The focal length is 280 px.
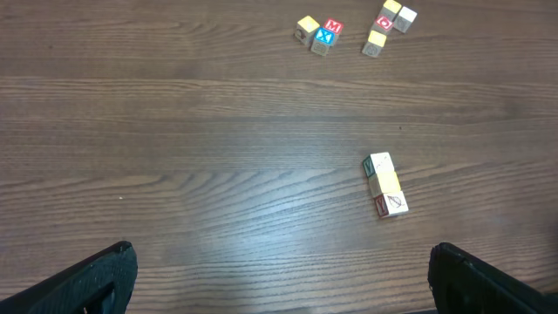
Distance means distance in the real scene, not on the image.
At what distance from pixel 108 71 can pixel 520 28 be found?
0.837 meters

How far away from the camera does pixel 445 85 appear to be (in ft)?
1.733

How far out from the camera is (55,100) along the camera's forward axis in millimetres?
406

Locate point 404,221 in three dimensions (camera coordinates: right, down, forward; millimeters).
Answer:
(184, 94, 417)

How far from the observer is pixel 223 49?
0.484 metres

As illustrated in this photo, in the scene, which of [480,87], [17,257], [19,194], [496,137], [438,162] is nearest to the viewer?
[17,257]

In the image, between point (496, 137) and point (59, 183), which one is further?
point (496, 137)

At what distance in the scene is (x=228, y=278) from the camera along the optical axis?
1.166 ft

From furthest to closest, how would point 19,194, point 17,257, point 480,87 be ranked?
point 480,87
point 19,194
point 17,257

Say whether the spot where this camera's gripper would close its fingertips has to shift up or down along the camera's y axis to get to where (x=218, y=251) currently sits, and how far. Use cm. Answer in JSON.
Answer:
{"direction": "down", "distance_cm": 8.8}

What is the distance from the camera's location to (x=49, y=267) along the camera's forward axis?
1.086 ft

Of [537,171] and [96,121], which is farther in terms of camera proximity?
[537,171]

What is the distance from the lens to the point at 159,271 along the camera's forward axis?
0.347 m

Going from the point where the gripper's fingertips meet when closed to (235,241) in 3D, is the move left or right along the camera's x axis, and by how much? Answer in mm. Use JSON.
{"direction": "left", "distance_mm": 58}

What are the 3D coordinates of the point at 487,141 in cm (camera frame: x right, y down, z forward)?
(36.4, -2.8, 49.2)

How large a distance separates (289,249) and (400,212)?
0.162m

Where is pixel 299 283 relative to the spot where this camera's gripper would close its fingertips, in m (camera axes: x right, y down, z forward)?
(0.026, 0.129, 0.271)

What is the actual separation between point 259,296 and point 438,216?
0.948ft

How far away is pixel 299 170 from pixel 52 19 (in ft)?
1.542

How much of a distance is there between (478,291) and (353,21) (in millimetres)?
580

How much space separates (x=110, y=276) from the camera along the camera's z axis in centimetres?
7.7

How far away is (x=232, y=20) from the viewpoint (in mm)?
511

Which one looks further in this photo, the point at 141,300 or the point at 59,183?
the point at 59,183

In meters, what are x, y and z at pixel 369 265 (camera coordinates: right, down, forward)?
(0.122, 0.148, 0.386)

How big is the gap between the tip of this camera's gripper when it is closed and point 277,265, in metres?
0.295

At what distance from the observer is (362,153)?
1.473 feet

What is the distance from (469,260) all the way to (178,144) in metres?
0.391
